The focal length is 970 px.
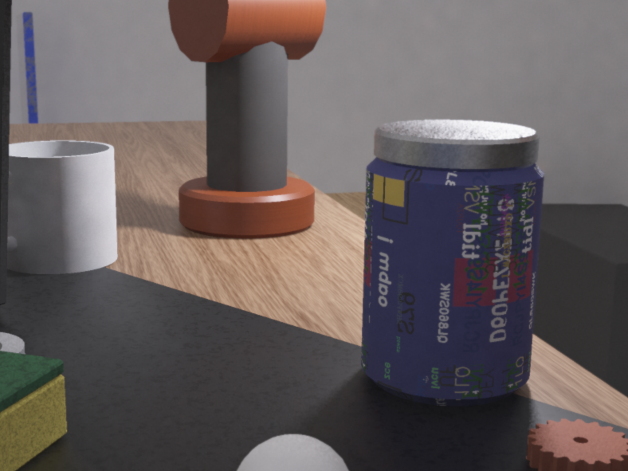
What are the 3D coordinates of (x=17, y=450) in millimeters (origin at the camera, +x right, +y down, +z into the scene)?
(-120, 87, 391)

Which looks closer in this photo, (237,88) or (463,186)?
(463,186)

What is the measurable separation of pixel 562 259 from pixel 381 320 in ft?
8.283

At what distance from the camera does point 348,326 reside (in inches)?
22.88

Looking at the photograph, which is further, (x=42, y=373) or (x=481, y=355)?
(x=481, y=355)

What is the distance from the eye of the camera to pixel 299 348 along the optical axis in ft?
1.769

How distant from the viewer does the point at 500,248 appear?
444 millimetres

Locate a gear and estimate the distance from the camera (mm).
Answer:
[578, 449], 397 mm

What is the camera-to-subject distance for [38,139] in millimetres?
1348

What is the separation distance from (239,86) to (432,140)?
0.376m

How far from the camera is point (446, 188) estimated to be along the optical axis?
43.5 centimetres

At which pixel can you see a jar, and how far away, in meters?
[451,260], 0.442 meters

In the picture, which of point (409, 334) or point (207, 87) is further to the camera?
point (207, 87)

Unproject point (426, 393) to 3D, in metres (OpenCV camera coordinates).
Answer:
(0.054, 0.075, 0.459)

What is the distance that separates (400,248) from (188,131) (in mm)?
1034

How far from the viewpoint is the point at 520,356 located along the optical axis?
0.468m

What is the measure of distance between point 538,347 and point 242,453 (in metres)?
0.211

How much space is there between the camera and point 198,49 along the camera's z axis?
2.563 feet

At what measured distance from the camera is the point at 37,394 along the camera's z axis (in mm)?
401
